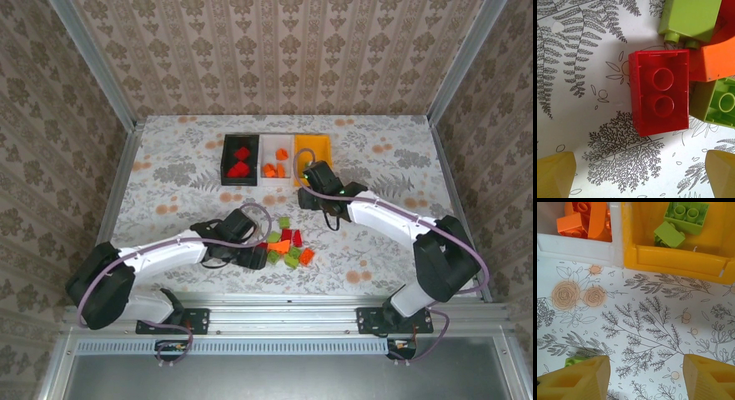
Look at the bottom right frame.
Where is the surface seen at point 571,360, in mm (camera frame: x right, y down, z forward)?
(-73, 67, 185)

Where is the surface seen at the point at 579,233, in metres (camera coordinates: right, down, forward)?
(-0.072, -0.086, 0.208)

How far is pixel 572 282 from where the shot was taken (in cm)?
22.4

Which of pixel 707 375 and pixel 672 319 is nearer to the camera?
pixel 707 375

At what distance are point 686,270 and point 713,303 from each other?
0.06 m

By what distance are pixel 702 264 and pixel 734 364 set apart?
117 mm

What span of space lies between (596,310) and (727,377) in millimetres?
171

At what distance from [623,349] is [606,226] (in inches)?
5.94

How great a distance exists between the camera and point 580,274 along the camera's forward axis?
22.4 cm

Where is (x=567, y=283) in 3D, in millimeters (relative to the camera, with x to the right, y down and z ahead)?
(-94, -24, 225)

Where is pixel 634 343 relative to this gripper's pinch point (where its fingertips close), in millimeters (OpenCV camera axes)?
(-8, 16, 102)

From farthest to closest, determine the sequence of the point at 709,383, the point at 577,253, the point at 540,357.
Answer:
1. the point at 540,357
2. the point at 577,253
3. the point at 709,383

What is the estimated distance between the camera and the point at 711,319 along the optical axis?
0.19 metres

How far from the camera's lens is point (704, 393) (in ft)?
0.20

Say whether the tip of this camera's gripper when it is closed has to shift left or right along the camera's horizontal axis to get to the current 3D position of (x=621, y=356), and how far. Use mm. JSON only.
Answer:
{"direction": "left", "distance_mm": 23}

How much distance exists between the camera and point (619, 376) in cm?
19.1

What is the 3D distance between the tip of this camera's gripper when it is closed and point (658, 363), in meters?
0.10

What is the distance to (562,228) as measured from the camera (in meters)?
0.20

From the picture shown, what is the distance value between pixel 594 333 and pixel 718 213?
0.22 meters

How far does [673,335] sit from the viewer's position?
0.19 metres

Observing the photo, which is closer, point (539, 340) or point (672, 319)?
point (672, 319)

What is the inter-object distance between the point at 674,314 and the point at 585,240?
0.13 meters

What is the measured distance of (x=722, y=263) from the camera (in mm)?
152

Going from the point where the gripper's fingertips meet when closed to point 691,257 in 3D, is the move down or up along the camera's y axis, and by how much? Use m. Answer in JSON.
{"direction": "up", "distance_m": 0.079}

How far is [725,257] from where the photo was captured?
16.8 cm

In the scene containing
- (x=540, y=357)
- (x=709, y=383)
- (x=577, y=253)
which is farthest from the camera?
(x=540, y=357)

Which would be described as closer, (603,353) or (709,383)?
(709,383)
